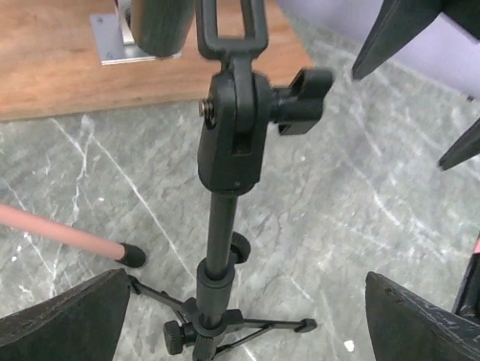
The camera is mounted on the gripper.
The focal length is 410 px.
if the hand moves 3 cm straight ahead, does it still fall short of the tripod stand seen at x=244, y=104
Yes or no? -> no
